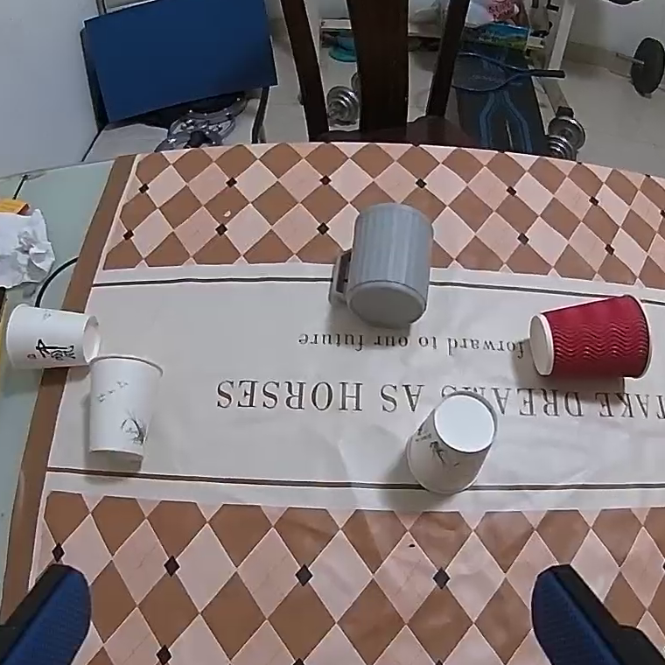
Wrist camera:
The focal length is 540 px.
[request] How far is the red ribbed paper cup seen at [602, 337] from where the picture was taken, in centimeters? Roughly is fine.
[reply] approximately 45 centimeters
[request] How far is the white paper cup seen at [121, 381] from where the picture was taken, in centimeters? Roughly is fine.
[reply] approximately 47 centimeters
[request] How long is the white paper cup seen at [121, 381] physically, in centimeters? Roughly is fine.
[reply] approximately 9 centimeters
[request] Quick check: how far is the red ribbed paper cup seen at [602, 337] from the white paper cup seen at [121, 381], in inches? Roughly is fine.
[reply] approximately 18 inches
